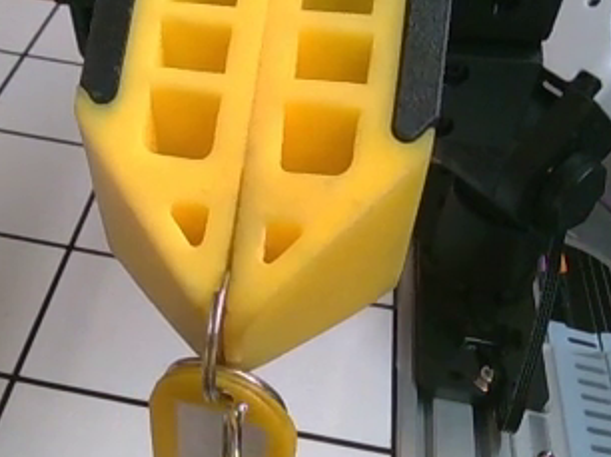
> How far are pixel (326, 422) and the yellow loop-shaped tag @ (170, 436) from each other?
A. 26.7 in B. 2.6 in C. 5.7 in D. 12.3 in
D
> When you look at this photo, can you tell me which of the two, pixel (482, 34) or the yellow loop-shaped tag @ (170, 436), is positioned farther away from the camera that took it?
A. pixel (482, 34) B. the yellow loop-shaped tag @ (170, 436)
A
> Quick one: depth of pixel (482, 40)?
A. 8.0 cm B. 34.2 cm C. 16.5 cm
C
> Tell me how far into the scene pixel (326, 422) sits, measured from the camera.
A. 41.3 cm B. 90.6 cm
A
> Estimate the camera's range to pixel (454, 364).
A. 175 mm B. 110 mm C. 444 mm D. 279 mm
C
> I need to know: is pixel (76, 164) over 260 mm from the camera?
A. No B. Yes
B
